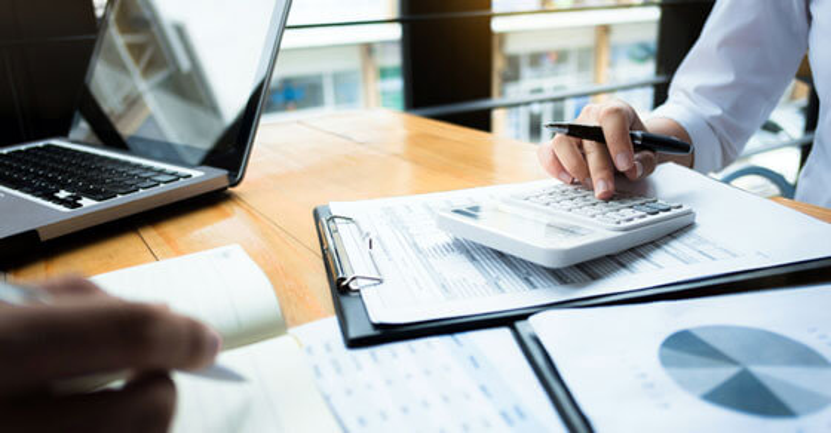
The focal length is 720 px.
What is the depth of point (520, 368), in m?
0.414
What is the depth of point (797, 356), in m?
0.402
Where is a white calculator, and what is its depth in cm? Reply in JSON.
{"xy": [566, 223], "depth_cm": 54.2}
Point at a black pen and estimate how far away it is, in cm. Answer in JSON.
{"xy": [635, 137], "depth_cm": 67.5}
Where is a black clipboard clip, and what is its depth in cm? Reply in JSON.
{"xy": [342, 254], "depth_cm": 54.3}
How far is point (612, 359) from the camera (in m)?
0.407
